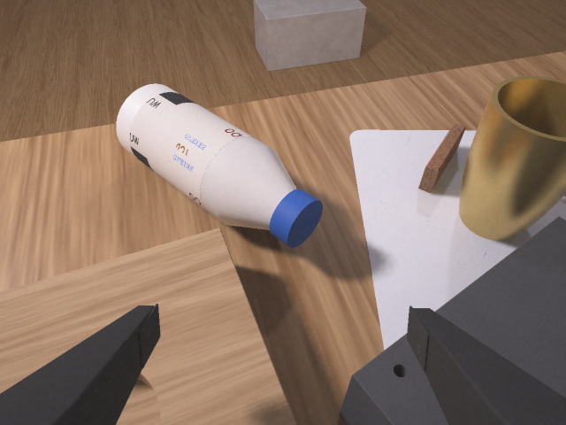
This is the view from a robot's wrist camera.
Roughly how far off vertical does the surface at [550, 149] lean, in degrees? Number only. 0
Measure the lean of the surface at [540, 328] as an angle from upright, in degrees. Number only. 90
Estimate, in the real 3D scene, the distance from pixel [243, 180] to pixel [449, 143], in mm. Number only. 149
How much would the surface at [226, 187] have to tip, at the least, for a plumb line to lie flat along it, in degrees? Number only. 35
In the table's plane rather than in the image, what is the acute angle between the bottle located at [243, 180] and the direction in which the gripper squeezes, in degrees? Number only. 42
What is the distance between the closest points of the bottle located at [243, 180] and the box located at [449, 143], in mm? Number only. 81
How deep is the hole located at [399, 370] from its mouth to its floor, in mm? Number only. 8
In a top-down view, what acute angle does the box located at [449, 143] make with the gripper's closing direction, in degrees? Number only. 57
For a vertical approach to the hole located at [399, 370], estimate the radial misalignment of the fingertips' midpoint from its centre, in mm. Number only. 43
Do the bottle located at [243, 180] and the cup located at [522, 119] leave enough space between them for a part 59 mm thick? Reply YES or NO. YES
